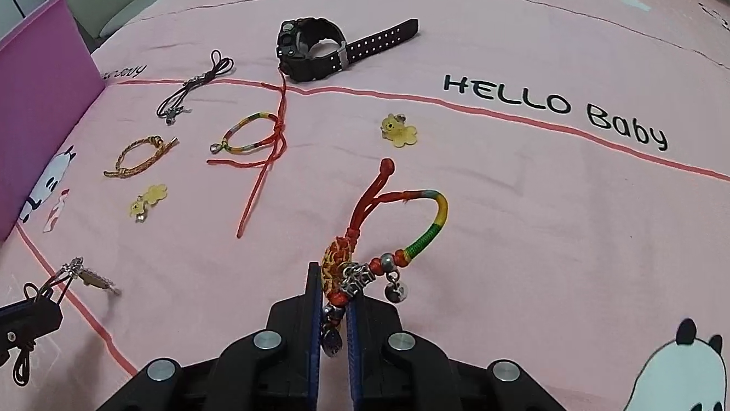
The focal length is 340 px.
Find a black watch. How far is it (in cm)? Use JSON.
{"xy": [297, 35], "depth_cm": 27.9}
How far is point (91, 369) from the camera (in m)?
0.153
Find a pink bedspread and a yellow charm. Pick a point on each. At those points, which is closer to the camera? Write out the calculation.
Pink bedspread: pixel (608, 216), depth ≈ 14.6 cm
Yellow charm: pixel (395, 129), depth ≈ 21.8 cm
Comparison: 14.6 < 21.8
Answer: pink bedspread
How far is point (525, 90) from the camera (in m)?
0.218
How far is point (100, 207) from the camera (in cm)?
24.3
